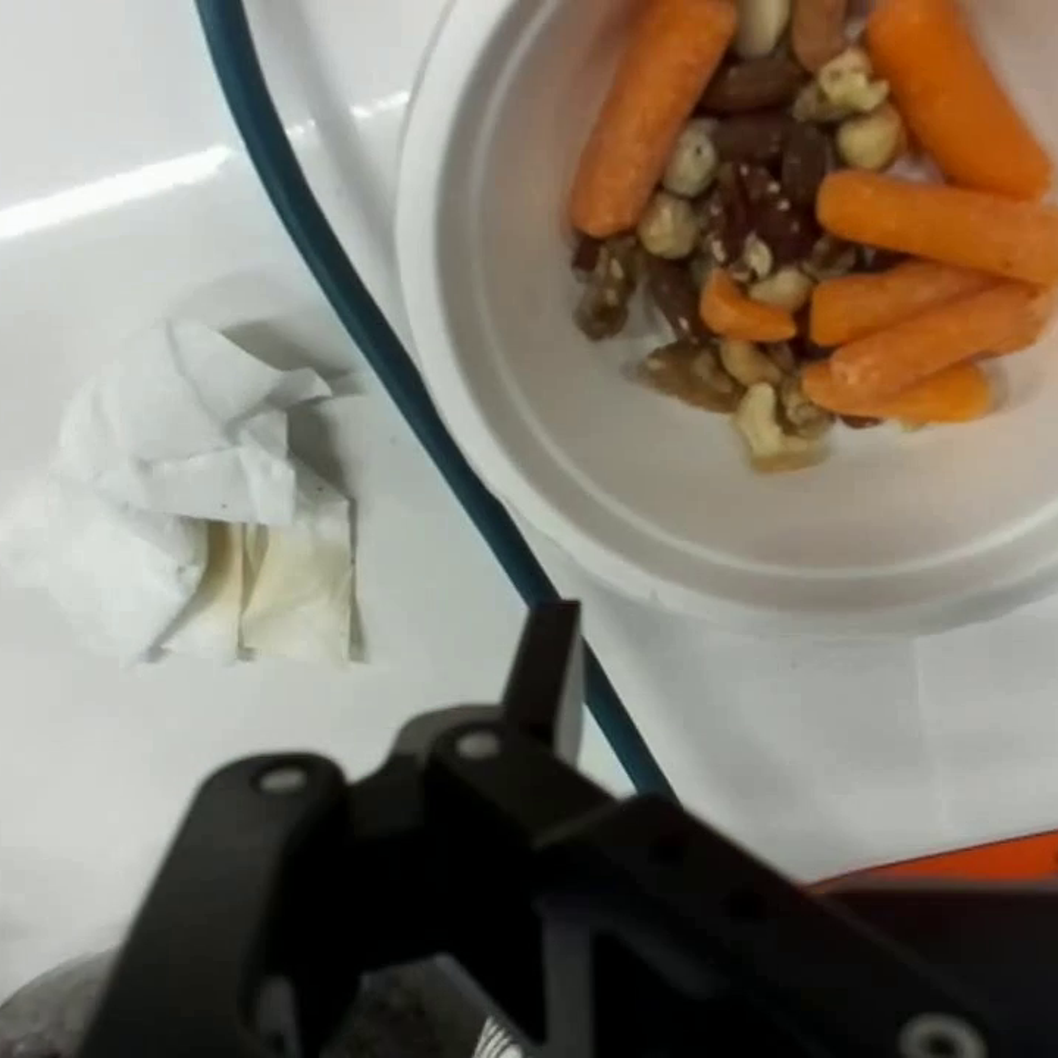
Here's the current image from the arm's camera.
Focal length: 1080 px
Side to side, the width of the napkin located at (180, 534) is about 0.089 m.
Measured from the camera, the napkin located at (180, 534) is 0.280 m away.
